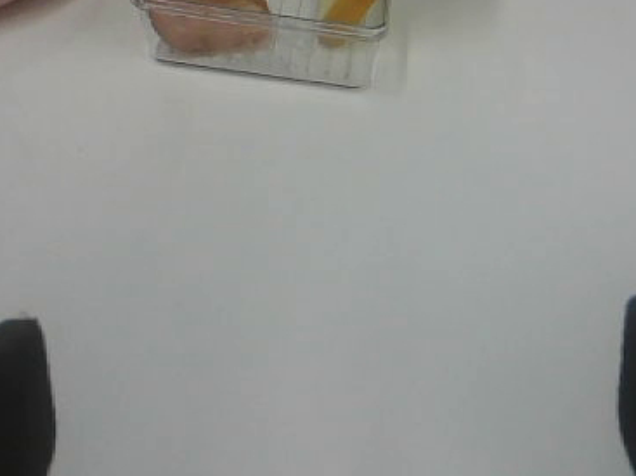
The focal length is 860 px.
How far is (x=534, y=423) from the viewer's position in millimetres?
371

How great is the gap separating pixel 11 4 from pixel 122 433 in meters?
0.264

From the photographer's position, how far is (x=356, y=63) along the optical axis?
1.505 ft

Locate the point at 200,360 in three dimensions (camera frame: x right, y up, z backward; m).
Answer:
(-0.050, -0.052, -0.376)

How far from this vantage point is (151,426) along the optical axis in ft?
1.181

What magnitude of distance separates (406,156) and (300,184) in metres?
0.058

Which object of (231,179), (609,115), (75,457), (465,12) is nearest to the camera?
(75,457)

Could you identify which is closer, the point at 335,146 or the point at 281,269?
the point at 281,269

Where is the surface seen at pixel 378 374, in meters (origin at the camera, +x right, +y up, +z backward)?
(0.026, -0.058, -0.378)

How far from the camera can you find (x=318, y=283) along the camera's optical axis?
400mm

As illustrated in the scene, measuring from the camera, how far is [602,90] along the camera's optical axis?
47.8 cm

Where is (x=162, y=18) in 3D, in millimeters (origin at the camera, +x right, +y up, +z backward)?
(-81, 113, -439)

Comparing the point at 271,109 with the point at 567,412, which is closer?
the point at 567,412

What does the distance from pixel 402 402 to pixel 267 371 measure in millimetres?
58

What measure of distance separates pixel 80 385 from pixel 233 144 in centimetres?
14.1

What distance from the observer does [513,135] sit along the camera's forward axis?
45.6 centimetres

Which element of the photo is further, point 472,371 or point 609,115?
point 609,115

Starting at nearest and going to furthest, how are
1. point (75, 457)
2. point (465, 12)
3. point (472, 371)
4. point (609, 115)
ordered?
point (75, 457) → point (472, 371) → point (609, 115) → point (465, 12)

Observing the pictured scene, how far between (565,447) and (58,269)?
0.758ft

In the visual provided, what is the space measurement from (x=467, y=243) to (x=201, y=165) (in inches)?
5.36

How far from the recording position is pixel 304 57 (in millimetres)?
457

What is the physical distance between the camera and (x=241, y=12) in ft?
1.430

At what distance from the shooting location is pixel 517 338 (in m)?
0.392
